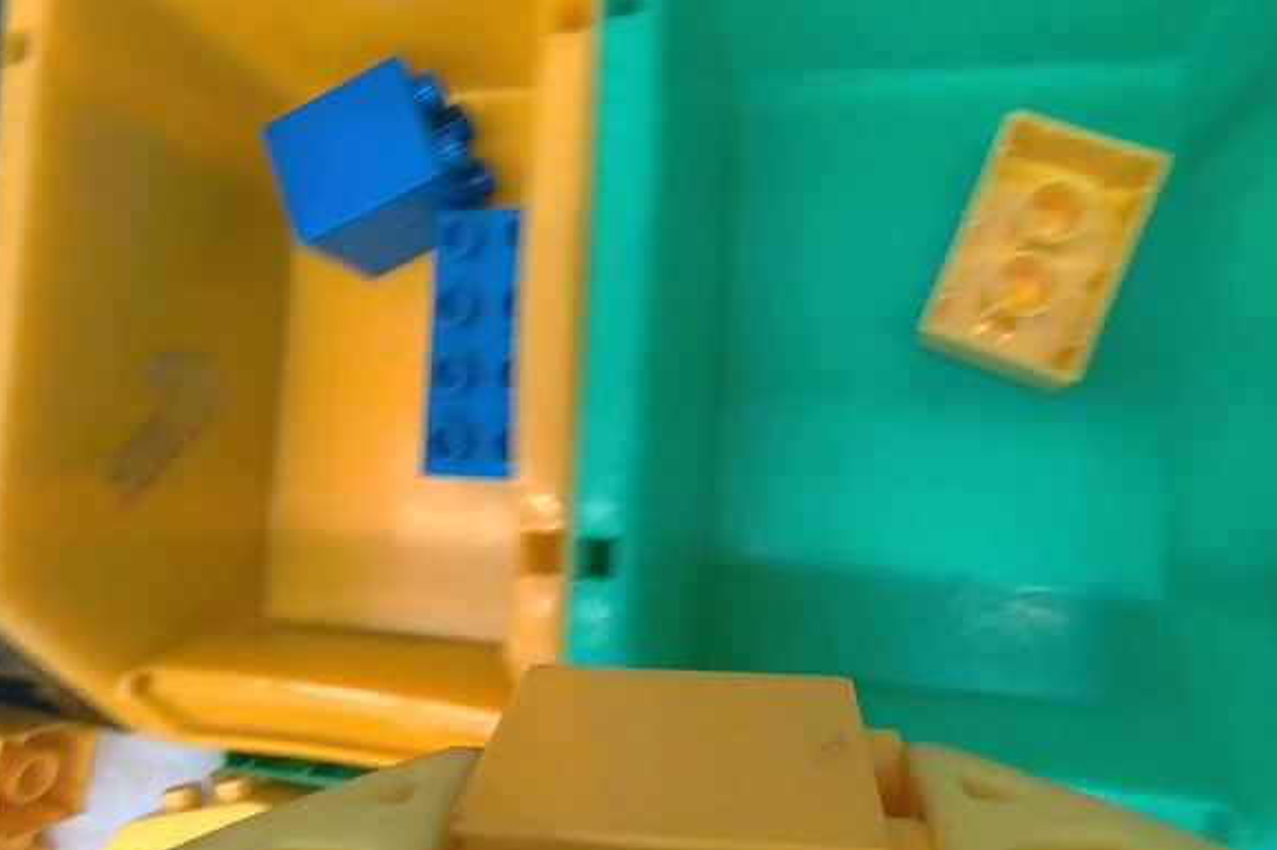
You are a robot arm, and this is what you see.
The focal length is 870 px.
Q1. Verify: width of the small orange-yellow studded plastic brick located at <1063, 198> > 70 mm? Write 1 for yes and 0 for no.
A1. 0

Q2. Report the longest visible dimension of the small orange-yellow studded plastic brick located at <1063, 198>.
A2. Probably 50 mm.

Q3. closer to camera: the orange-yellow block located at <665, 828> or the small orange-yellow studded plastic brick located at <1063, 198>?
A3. Closer: the orange-yellow block

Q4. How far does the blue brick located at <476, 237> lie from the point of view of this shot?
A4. Its depth is about 204 mm.

